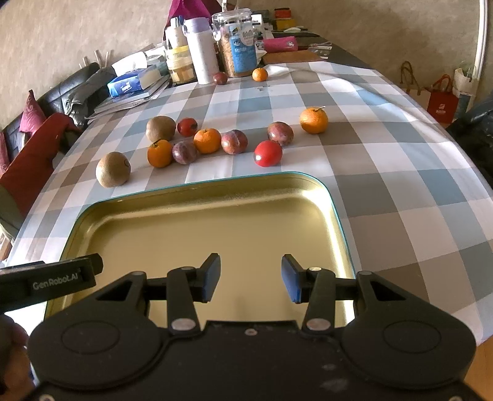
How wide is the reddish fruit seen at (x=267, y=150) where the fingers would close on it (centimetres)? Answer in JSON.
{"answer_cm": 3}

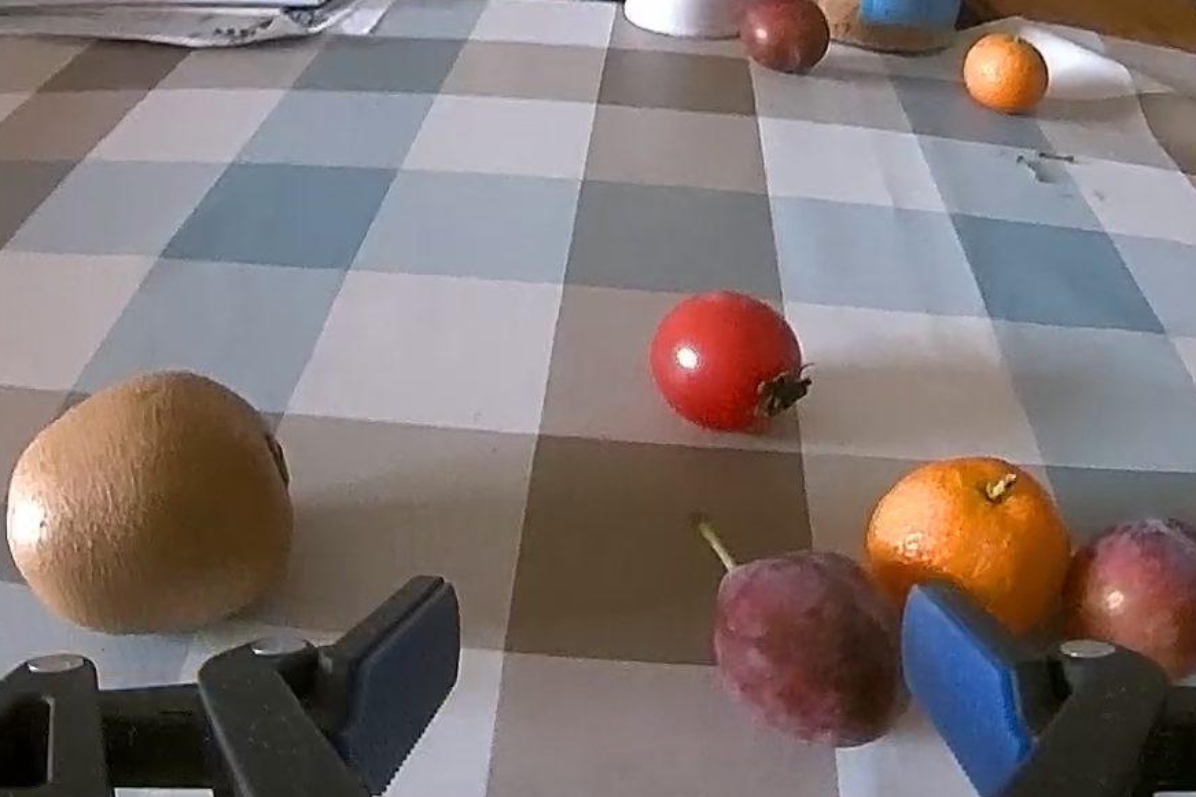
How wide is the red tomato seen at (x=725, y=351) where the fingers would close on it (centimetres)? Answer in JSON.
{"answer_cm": 3}

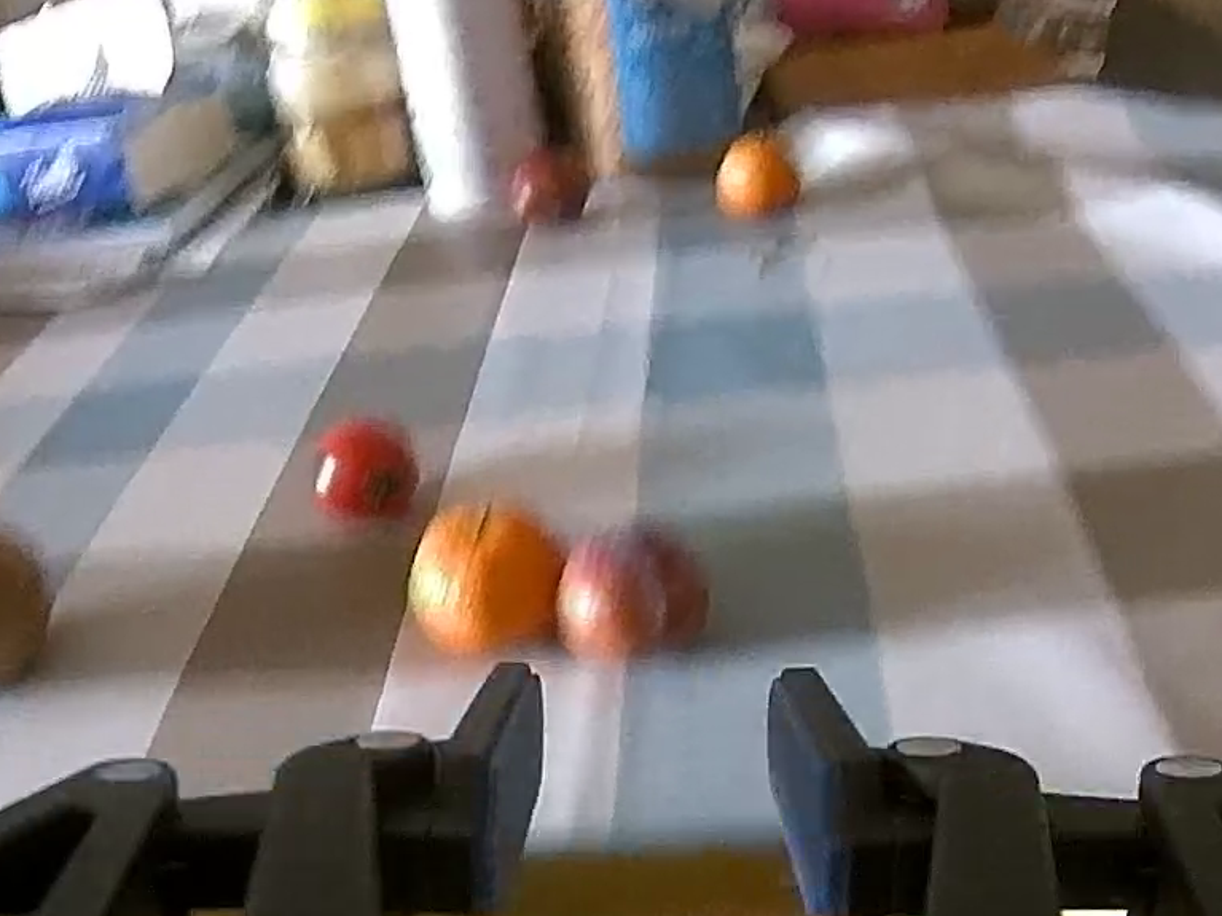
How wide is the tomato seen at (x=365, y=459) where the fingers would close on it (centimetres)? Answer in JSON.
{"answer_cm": 3}

